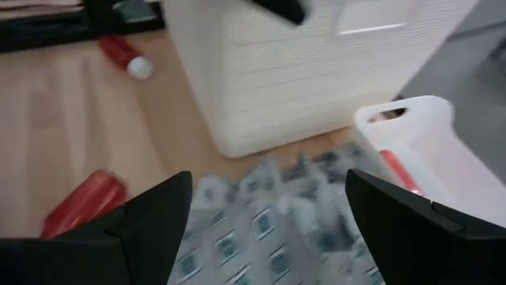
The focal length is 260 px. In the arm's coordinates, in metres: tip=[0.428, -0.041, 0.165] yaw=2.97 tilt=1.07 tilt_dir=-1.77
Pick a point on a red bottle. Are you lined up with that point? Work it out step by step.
Red bottle: at (85, 201)
Where the gripper would land if lowered vertically: (262, 255)
Gap right in the image ~ -0.167 m
Gap up in the image ~ 0.059 m
Image right, in the arm's axes = (cos(yaw), sin(yaw)) = (cos(2.97), sin(2.97)) = (-0.985, 0.171)
Image up, in the arm's axes = (-sin(yaw), cos(yaw)) = (-0.171, -0.985)
Move = gap right * image right + gap up * image up = -0.167 * (-0.985, 0.171) + 0.059 * (-0.171, -0.985) = (0.154, -0.087) m
Target = tip + move = (0.428, -0.041) + (0.154, -0.087) = (0.582, -0.128) m
Length of the move = sqrt(0.154**2 + (-0.087)**2) = 0.177 m
Lined up (within 0.02 m)? 0.177 >= 0.02, so no
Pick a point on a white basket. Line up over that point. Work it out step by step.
White basket: at (317, 64)
Where the gripper would land if lowered vertically: (262, 255)
Gap right in the image ~ 0.049 m
Gap up in the image ~ 0.147 m
Image right, in the arm's axes = (cos(yaw), sin(yaw)) = (cos(2.97), sin(2.97)) = (-0.985, 0.171)
Image up, in the arm's axes = (-sin(yaw), cos(yaw)) = (-0.171, -0.985)
Move = gap right * image right + gap up * image up = 0.049 * (-0.985, 0.171) + 0.147 * (-0.171, -0.985) = (-0.073, -0.136) m
Target = tip + move = (0.428, -0.041) + (-0.073, -0.136) = (0.355, -0.177) m
Length of the move = sqrt((-0.073)**2 + (-0.136)**2) = 0.154 m
Already lined up (within 0.02 m)? 0.154 >= 0.02, so no
